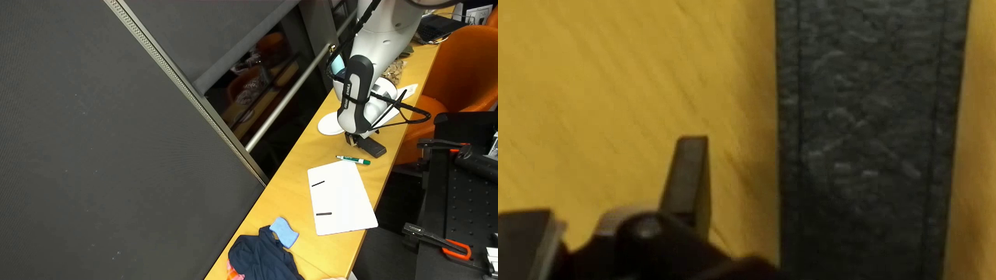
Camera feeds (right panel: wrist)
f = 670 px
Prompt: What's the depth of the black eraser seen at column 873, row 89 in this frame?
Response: 189 mm

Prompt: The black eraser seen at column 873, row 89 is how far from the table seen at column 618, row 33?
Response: 83 mm

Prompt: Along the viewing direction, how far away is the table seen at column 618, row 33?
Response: 214 mm

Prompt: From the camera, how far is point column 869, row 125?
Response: 194 mm

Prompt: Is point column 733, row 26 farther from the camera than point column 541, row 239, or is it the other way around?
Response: Point column 733, row 26

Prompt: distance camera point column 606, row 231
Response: 120 mm

